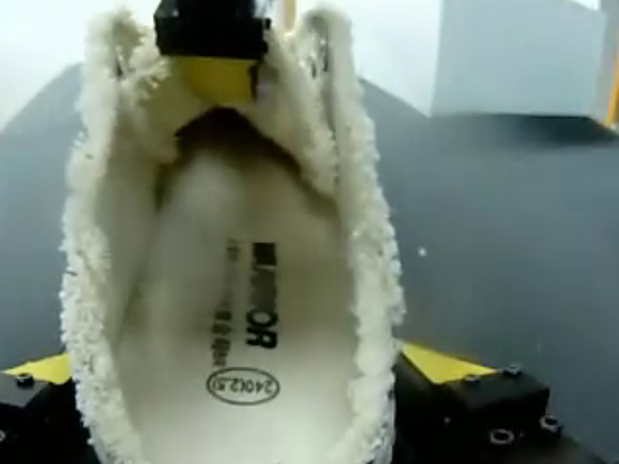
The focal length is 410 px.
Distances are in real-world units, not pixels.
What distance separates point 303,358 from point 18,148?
29.6cm

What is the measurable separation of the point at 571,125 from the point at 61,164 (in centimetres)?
49.0

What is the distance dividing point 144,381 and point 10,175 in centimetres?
22.4

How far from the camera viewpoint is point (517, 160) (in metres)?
0.28

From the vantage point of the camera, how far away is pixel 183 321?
0.10 m

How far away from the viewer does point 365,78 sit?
0.45 metres

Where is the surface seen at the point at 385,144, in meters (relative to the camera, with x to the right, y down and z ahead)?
(0.055, -0.061, 0.287)

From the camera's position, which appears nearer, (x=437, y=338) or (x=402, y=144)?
(x=437, y=338)

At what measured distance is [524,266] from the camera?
17.7 cm

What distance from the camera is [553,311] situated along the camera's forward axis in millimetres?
152

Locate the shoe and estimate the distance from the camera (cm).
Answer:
(233,309), 11.0 cm

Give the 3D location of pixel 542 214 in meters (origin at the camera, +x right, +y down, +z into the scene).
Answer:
(0.140, -0.008, 0.218)

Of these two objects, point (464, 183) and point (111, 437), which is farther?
point (464, 183)

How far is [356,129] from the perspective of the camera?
0.11 m

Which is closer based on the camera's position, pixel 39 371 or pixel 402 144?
pixel 39 371

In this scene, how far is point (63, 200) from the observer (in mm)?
200

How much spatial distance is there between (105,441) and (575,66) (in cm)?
52.8

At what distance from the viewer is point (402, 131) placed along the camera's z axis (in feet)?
1.03

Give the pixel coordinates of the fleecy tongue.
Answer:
(189, 103)
